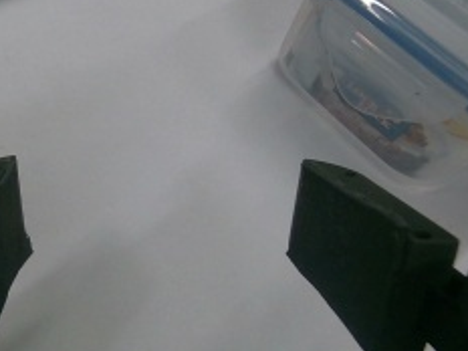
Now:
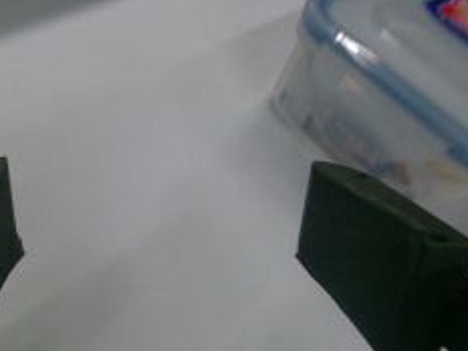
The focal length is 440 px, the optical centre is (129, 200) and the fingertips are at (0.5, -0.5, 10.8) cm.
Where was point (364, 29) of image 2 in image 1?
out of view
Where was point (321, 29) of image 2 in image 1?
out of view
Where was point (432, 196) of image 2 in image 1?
[449, 157]
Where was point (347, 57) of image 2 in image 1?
[359, 11]
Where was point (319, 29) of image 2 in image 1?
out of view
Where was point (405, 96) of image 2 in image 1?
[422, 51]
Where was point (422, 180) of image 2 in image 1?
[439, 140]
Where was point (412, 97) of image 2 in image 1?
[430, 51]
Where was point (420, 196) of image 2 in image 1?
[436, 157]
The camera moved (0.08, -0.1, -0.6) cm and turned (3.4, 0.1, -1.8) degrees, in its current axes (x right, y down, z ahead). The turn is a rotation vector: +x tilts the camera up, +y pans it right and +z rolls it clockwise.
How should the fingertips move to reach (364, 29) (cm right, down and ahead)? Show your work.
Match in image 1: out of view, so can't triangulate
Estimated depth ~ 14.7 cm
Right of the camera = (x - centre x) * depth / focal length = (364 - 129) * 14.7 / 440 = 7.9 cm
Down from the camera = (y - centre y) * depth / focal length = (29 - 200) * 14.7 / 440 = -5.7 cm
From the fingertips = (right, down, depth) - fingertips = (7.9, -5.7, 14.7) - (0.5, -0.5, 10.8) = (7.4, -5.2, 3.9) cm
Would the fingertips close on that exact spot? no
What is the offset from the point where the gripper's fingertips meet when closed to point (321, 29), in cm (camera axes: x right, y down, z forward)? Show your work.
Match in image 1: out of view, so can't triangulate
Estimated depth ~ 14.5 cm
Right of the camera = (x - centre x) * depth / focal length = (321 - 129) * 14.5 / 440 = 6.3 cm
Down from the camera = (y - centre y) * depth / focal length = (29 - 200) * 14.5 / 440 = -5.6 cm
From the fingertips = (right, down, depth) - fingertips = (6.3, -5.6, 14.5) - (0.5, -0.5, 10.8) = (5.8, -5.1, 3.7) cm
Would the fingertips close on that exact spot? no
